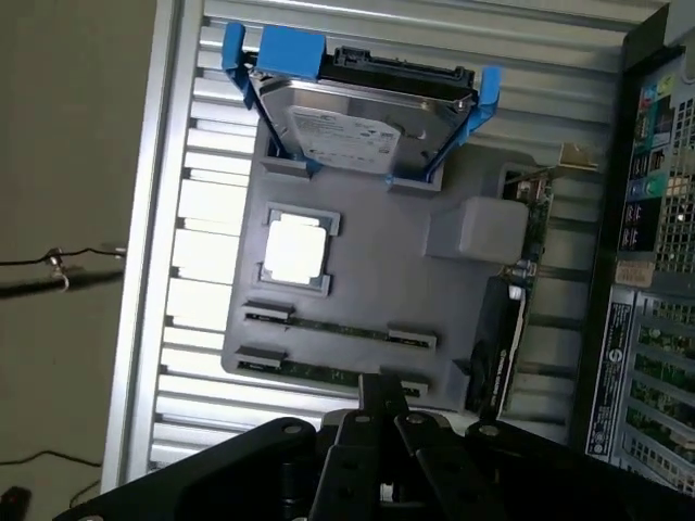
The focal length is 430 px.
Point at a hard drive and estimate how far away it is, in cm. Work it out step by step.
Pixel: (369, 124)
Edges: (238, 85), (471, 132)
Apparent size = √((471 - 238)² + (132 - 85)²) = 238 px
True size ≈ 11.1 cm
Depth = focal length × true size / apparent size = 430 × 11.1 / 238 = 20.1 cm
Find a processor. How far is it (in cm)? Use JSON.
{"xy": [295, 250], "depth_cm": 31.9}
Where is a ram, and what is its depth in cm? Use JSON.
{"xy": [333, 328], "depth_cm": 32.7}
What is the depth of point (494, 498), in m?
0.073
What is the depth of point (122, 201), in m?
1.164
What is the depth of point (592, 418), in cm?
32.7
